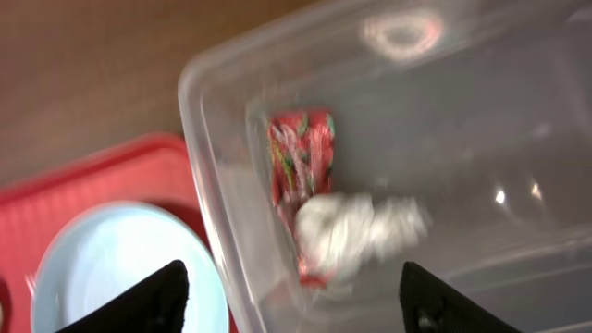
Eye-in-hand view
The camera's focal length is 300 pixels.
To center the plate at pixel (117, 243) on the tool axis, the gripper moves 16 centimetres left and 11 centimetres down.
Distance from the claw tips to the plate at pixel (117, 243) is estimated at 25 centimetres.
